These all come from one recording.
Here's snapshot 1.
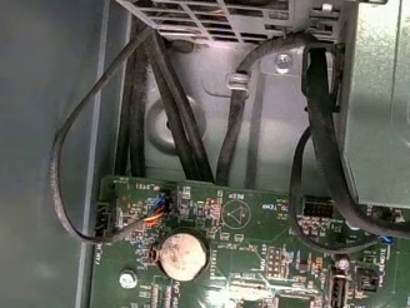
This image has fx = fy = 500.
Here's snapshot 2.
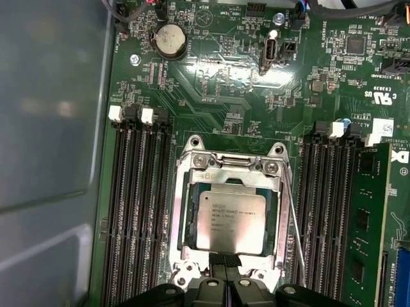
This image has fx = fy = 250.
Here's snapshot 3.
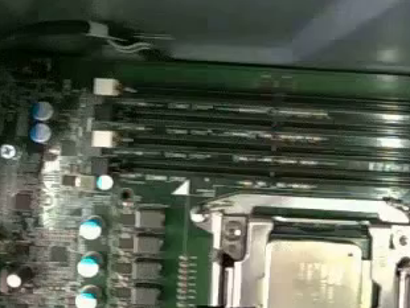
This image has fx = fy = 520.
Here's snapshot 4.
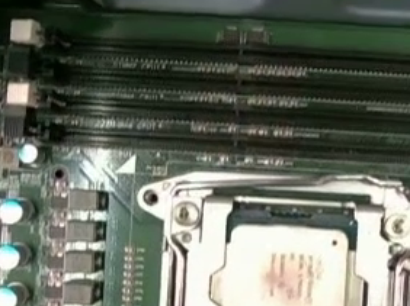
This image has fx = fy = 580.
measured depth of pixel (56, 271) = 19.4 centimeters
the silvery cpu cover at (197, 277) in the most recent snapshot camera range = 18.5 centimeters
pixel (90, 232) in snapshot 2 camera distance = 17.0 centimeters
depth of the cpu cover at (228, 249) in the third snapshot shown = 21.5 centimeters
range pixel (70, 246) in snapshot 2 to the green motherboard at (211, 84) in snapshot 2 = 13.7 centimeters
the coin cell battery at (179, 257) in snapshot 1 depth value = 21.3 centimeters
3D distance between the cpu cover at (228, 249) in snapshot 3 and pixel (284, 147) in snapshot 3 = 4.8 centimeters
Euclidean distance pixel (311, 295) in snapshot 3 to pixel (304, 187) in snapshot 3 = 4.3 centimeters
